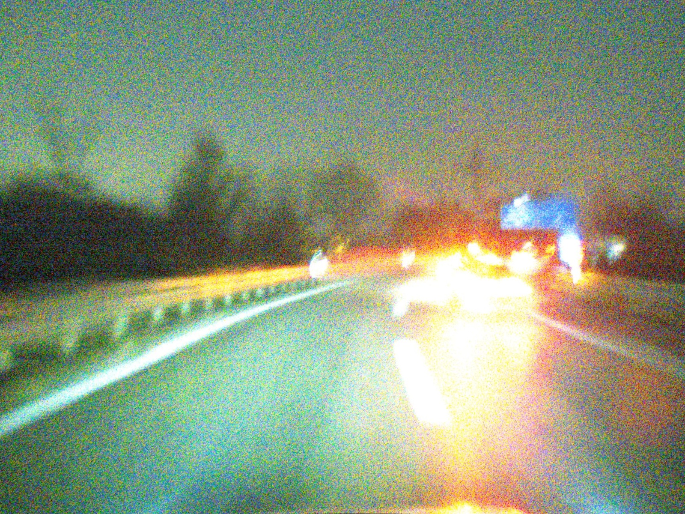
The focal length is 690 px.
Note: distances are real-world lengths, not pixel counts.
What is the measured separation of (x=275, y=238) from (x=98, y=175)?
17.3 metres

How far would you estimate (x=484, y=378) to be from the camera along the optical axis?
345 inches

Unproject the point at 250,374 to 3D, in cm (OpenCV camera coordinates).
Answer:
(-119, 144, 897)

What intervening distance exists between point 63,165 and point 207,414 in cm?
2208

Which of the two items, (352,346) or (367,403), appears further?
(352,346)

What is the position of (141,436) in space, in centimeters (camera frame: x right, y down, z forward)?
(-170, 145, 589)

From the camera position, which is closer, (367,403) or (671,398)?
(367,403)

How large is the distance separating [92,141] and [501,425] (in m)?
23.7

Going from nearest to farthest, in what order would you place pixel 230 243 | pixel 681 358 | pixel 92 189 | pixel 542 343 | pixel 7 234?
pixel 681 358, pixel 542 343, pixel 7 234, pixel 92 189, pixel 230 243

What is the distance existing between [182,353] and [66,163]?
58.4ft

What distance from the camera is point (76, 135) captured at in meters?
26.4

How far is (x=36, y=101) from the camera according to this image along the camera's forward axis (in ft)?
83.7

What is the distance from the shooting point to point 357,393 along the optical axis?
7.78m

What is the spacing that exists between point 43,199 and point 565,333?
60.0 ft

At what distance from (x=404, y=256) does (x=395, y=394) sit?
190ft

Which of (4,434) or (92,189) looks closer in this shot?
(4,434)

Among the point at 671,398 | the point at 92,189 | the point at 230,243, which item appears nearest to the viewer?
the point at 671,398

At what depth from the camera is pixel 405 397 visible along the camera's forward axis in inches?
301

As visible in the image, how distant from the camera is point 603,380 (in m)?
9.05

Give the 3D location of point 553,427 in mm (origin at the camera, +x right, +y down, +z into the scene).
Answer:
(1996, 1540, 6521)

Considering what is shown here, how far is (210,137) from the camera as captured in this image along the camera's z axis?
41244 mm

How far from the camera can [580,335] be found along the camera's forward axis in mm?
14549

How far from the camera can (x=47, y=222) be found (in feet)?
77.0
